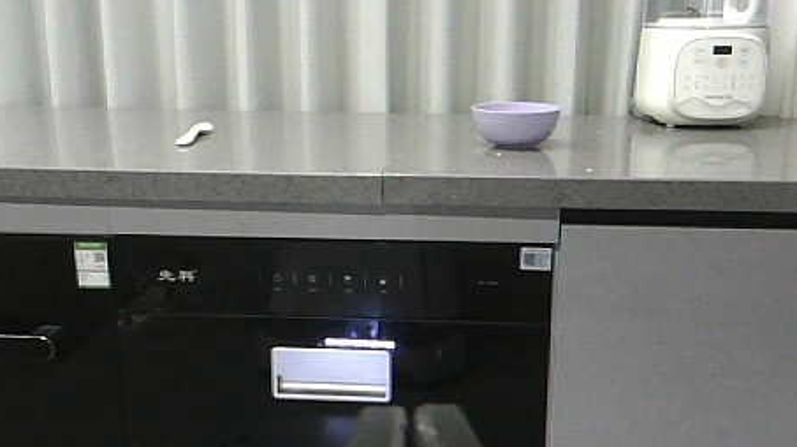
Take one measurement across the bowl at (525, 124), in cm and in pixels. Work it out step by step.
Physical size ≈ 11.2 cm
Endpoints: (477, 124), (555, 124)
Size in the image = 555 - 477 = 78 px
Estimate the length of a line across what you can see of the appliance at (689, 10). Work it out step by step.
Physical size ≈ 22.3 cm
Endpoints: (644, 6), (766, 18)
Size in the image = √((766 - 644)² + (18 - 6)²) = 123 px
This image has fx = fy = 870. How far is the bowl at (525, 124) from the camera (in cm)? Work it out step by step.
Depth = focal length × physical size / size in the image = 870 × 11.2 / 78 = 124.9 cm
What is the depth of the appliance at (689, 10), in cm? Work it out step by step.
Depth = focal length × physical size / size in the image = 870 × 22.3 / 123 = 157.7 cm
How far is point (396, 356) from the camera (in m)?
1.190
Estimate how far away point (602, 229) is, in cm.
111.3
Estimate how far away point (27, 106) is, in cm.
177.0
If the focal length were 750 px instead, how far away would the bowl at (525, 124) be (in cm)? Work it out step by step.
Depth = focal length × physical size / size in the image = 750 × 11.2 / 78 = 107.7 cm
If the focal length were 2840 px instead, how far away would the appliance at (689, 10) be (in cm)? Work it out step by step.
Depth = focal length × physical size / size in the image = 2840 × 22.3 / 123 = 514.9 cm
